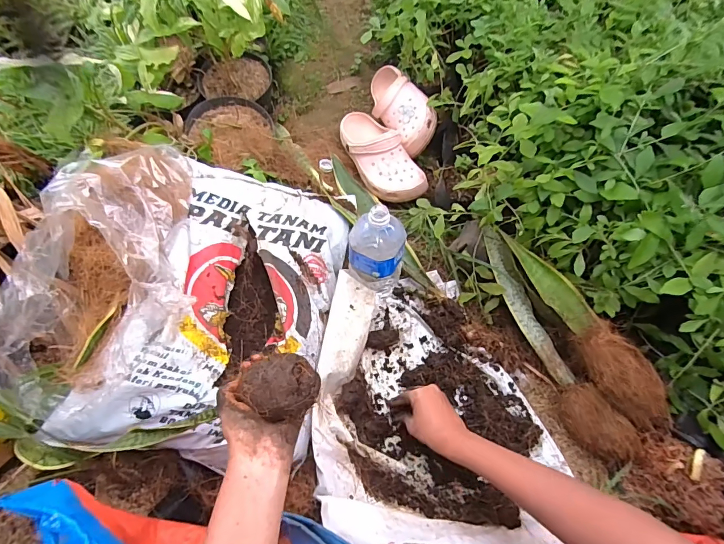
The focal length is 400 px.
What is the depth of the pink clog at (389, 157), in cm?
84.8
